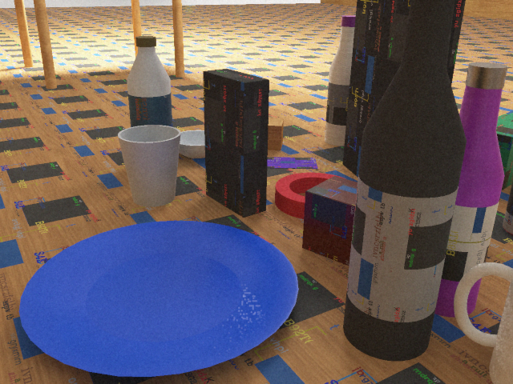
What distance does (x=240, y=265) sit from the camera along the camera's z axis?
550mm

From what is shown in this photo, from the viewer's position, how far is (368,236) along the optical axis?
15.70 inches

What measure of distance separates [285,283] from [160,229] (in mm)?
183

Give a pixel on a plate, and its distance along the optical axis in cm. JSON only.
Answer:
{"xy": [159, 298], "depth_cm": 49.7}

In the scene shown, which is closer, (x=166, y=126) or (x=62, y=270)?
(x=62, y=270)

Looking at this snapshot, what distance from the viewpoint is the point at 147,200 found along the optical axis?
0.695m

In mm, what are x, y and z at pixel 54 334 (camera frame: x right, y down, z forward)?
(-170, 121, 431)

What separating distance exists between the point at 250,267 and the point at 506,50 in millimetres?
2171

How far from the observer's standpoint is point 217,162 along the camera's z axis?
0.694 metres

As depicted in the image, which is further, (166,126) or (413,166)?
(166,126)

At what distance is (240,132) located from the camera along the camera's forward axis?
0.633m

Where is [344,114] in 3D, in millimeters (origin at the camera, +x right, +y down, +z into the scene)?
(162, -144, 939)

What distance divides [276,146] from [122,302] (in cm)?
50.8

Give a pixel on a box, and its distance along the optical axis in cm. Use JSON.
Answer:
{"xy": [236, 139], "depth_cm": 64.2}

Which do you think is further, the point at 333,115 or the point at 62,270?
the point at 333,115

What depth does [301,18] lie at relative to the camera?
3793 mm

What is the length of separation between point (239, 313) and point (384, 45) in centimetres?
42.9

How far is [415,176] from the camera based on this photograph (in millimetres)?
362

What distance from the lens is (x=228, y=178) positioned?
0.679 meters
